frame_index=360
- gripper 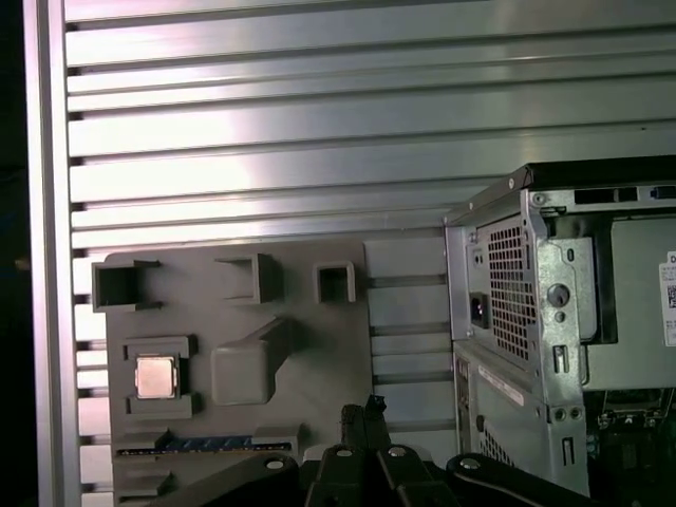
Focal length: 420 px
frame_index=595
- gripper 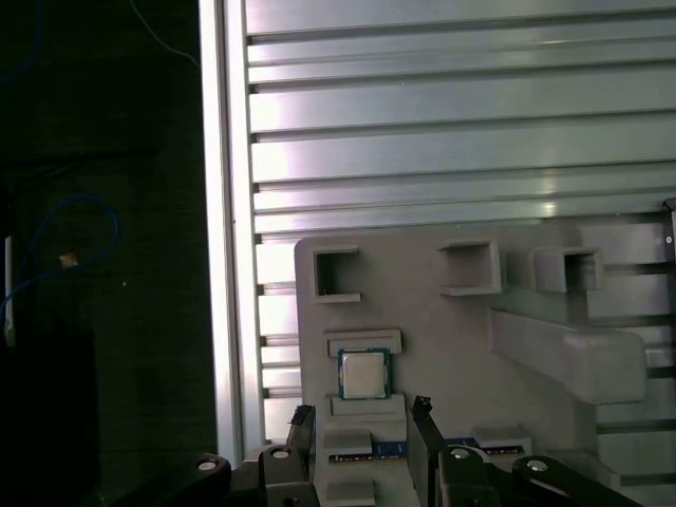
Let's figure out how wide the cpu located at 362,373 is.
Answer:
3.6 cm
